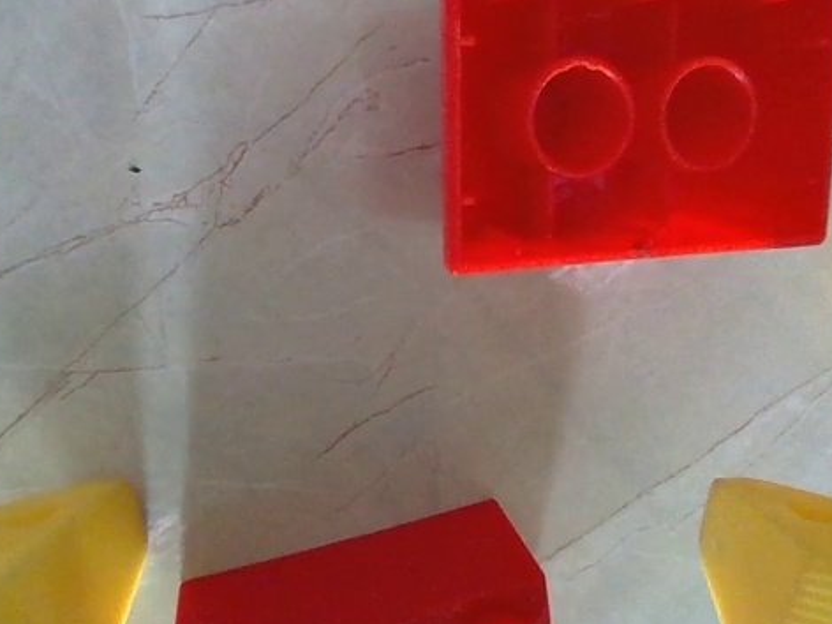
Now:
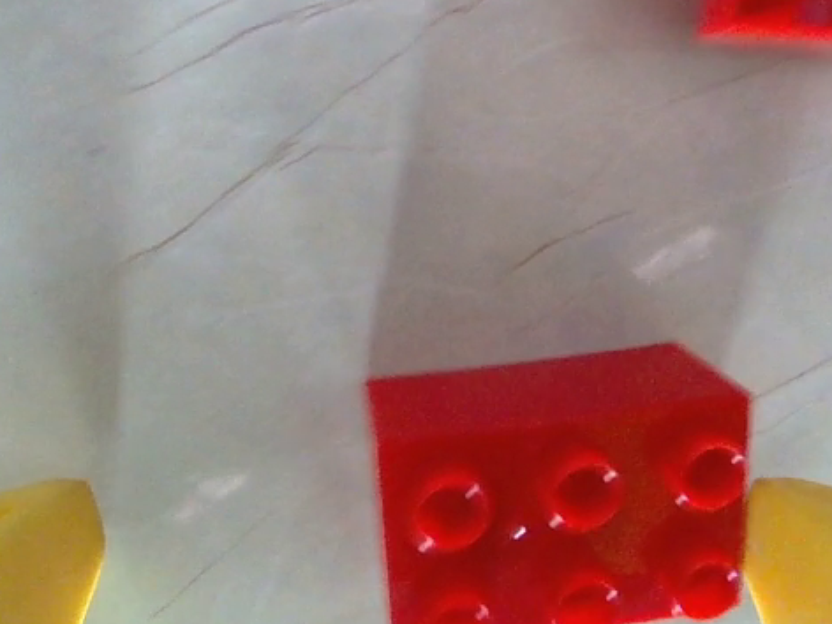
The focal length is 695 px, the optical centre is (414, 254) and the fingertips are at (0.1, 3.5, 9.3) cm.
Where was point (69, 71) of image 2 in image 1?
out of view
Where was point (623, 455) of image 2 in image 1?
out of view
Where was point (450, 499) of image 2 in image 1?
out of view
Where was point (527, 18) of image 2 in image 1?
[301, 222]
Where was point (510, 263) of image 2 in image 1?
[316, 451]
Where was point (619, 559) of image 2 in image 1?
out of view
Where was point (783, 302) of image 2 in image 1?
[596, 444]
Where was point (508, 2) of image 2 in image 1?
[278, 209]
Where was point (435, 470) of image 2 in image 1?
out of view
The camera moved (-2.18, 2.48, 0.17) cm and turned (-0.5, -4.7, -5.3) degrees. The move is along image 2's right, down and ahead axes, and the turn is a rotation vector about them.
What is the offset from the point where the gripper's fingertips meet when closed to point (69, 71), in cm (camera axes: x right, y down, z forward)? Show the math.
Match in image 1: out of view, so can't triangulate
Depth by eye ~ 8.4 cm
Right of the camera = (x - centre x) * depth / focal length = (69 - 414) * 8.4 / 695 = -4.2 cm
Down from the camera = (y - centre y) * depth / focal length = (71 - 254) * 8.4 / 695 = -2.2 cm
Offset = (right, down, depth) - fingertips = (-4.2, -2.2, 8.4) - (0.1, 3.5, 9.3) = (-4.3, -5.7, -0.9) cm
Between the fingers? no
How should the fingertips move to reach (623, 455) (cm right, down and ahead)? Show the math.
Match in image 1: out of view, so can't triangulate
Depth by eye ~ 8.4 cm
Right of the camera = (x - centre x) * depth / focal length = (623 - 414) * 8.4 / 695 = 2.5 cm
Down from the camera = (y - centre y) * depth / focal length = (455 - 254) * 8.4 / 695 = 2.4 cm
Offset = (right, down, depth) - fingertips = (2.5, 2.4, 8.4) - (0.1, 3.5, 9.3) = (2.4, -1.1, -0.9) cm
Between the fingers? maybe
